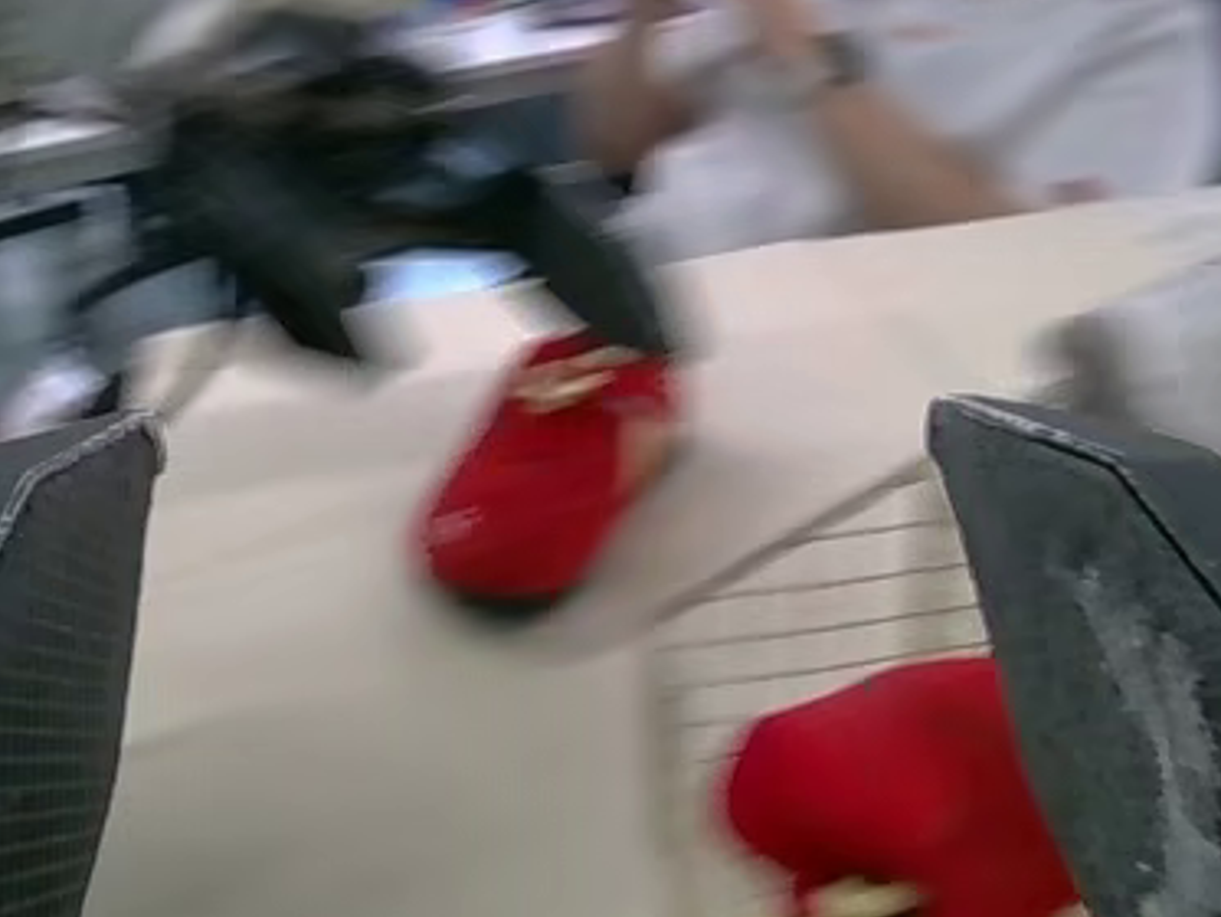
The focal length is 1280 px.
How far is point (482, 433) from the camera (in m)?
0.509
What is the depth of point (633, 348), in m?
0.305
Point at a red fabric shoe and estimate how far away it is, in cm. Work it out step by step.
Pixel: (571, 440)
Edges: (482, 430), (621, 516)
Size in pixels = sqrt((621 - 482)^2 + (516 - 430)^2) = 163 px
Actual size ≈ 6.6 cm
Depth = focal length * actual size / size in pixels = 1280 * 6.6 / 163 = 51.8 cm
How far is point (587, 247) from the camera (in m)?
0.294
